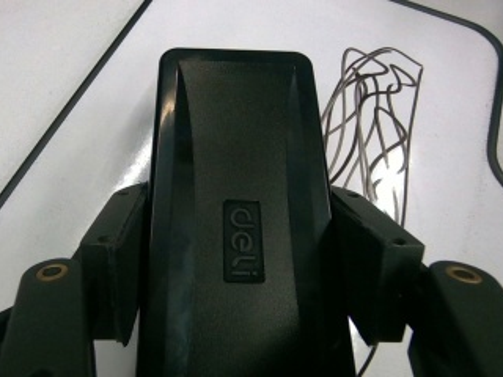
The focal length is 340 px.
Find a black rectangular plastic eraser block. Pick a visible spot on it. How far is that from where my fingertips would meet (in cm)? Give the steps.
Where the fingertips would meet: pixel (235, 208), depth: about 11.2 cm
Black rectangular plastic eraser block: pixel (242, 311), depth: about 7.0 cm
Forward = object depth - fingertip depth = 7.0 - 11.2 = -4.2 cm
Right of the fingertips: about -0.2 cm
Down from the fingertips: about 1.9 cm
Distance = sqrt(forward^2 + right^2 + down^2) = sqrt((-4.2)^2 + (-0.2)^2 + 1.9^2) = 4.6 cm
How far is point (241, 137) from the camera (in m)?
0.085
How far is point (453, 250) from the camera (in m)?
0.118
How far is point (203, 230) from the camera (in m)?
0.076
